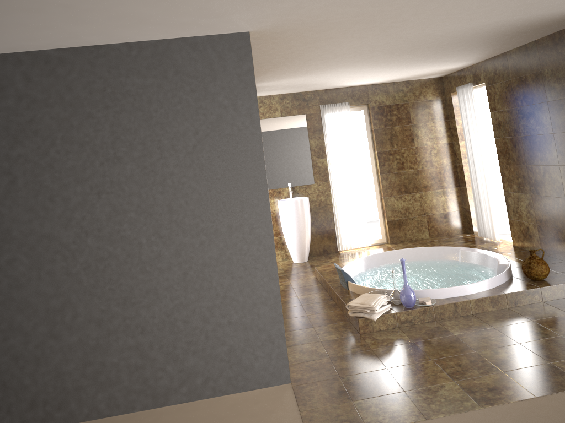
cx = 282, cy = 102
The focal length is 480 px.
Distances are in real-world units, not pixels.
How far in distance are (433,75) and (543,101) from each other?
86.6 inches

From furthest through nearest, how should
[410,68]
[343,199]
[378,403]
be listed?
[343,199] > [410,68] > [378,403]

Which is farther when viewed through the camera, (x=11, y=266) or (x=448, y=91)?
(x=448, y=91)

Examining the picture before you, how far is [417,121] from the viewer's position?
761 centimetres

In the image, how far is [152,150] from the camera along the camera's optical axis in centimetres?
337

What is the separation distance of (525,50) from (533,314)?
2995 mm

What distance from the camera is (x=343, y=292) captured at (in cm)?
478

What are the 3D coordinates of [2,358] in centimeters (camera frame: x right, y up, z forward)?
(-182, -167, 309)

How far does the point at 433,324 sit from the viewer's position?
4005 mm

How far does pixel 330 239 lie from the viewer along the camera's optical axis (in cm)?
722

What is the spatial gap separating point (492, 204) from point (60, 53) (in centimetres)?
644

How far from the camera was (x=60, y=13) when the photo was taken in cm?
269

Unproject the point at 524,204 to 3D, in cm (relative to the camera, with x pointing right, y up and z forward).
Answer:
(302, -128, 595)

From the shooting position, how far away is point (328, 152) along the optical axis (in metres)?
7.34

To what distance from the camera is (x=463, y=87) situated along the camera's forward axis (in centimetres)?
706

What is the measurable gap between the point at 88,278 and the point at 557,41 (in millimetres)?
4979

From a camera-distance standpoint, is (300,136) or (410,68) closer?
(410,68)

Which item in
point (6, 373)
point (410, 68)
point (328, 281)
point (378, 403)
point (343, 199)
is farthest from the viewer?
point (343, 199)

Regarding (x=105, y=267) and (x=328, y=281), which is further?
(x=328, y=281)

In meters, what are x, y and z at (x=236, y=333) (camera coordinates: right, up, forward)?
(-0.31, -1.60, 3.28)

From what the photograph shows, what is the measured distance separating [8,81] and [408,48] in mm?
3670

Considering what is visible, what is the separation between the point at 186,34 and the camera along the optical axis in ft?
11.3

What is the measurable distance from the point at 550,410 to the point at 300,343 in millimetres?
1891
